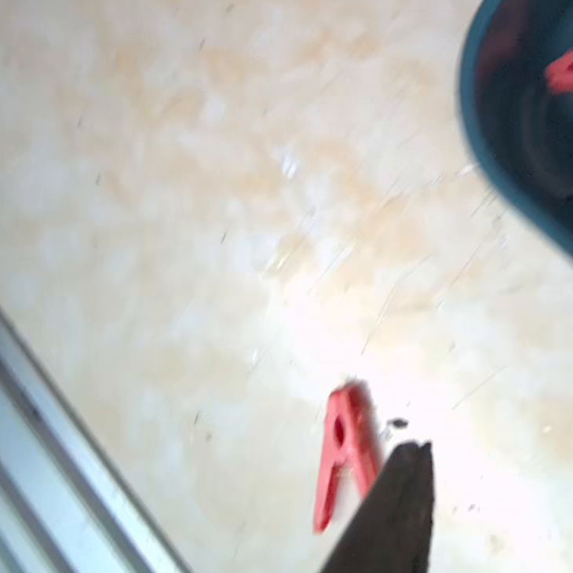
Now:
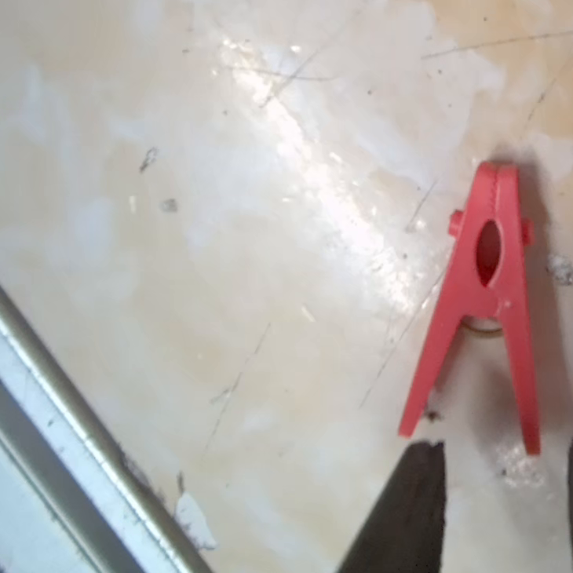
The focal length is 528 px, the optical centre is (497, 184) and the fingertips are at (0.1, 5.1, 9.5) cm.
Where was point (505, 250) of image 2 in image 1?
[344, 429]
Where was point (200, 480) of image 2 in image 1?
out of view
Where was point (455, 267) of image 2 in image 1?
[326, 442]
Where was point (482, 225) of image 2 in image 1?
[335, 419]
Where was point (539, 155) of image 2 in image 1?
[362, 377]
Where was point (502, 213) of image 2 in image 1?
[343, 411]
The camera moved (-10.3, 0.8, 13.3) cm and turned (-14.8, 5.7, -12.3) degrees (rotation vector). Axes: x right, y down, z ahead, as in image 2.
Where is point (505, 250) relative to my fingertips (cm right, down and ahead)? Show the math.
In image 1: (344, 429)
Lens distortion: small
Without the rotation = (344, 429) rotated by (14.8, -5.7, 12.3) degrees = (266, 244)
Parallax in x = 266 - 505 = -239 px
Pixels from centre = 266 - 497 = -231 px
Depth = (focal length * move right - pixels from centre * move ahead) / parallax = (528 * (-10.3) - (-231) * 13.3) / (-239) = (-5438.4 - (-3072.3)) / (-239) = -2366.1 / (-239) = 9.9 cm
Right of the camera = (x - centre x) * depth / focal length = (505 - 497) * 9.9 / 528 = 0.1 cm
Down from the camera = (y - centre y) * depth / focal length = (250 - 184) * 9.9 / 528 = 1.2 cm
From the fingertips = (right, down, depth) - fingertips = (0.1, 1.2, 9.9) - (0.1, 5.1, 9.5) = (0.0, -3.9, 0.4) cm
If I closed now, would that point be between the fingertips? no
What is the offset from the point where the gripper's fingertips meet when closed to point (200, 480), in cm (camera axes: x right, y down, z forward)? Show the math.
In image 1: out of view, so can't triangulate
Depth ~ 12.3 cm
Right of the camera ~ -7.0 cm
Down from the camera ~ 6.5 cm
From the fingertips = (right, down, depth) - fingertips = (-7.0, 6.5, 12.3) - (0.1, 5.1, 9.5) = (-7.1, 1.4, 2.8) cm
If I closed now, would that point be between the fingertips? no
